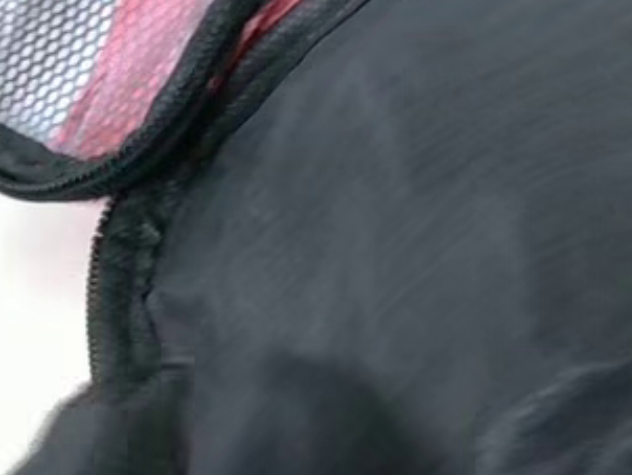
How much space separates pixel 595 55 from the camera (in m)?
0.111

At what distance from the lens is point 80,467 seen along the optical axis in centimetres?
7.4

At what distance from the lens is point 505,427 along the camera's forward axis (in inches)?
3.53

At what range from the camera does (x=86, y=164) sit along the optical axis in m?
0.161

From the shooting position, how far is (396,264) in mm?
112

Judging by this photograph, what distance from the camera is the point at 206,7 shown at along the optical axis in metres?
0.160

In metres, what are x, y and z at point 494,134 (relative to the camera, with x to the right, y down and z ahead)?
(0.024, -0.014, 0.113)

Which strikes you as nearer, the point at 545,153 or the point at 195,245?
the point at 545,153

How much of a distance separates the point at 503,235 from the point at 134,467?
0.173 feet

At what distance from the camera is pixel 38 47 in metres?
0.187

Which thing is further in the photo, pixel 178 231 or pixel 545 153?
pixel 178 231

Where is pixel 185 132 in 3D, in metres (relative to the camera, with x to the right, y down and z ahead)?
(-0.024, -0.019, 0.154)

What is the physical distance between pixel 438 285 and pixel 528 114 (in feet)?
0.088

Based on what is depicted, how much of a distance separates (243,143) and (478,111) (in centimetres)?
4.7

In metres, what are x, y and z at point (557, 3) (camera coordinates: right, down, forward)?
(0.034, -0.033, 0.120)

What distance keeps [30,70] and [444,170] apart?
0.111 metres

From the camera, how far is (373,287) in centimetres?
11.3

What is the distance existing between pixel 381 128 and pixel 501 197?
2.7cm

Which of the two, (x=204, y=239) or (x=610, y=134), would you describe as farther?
(x=204, y=239)

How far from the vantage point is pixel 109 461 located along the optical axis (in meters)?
0.077

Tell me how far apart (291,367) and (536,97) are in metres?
0.050
